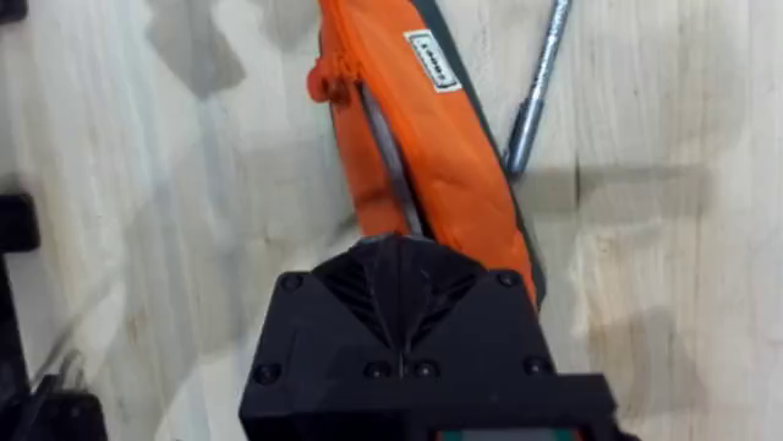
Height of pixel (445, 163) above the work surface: 0.080 m
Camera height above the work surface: 0.287 m
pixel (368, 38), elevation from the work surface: 0.083 m
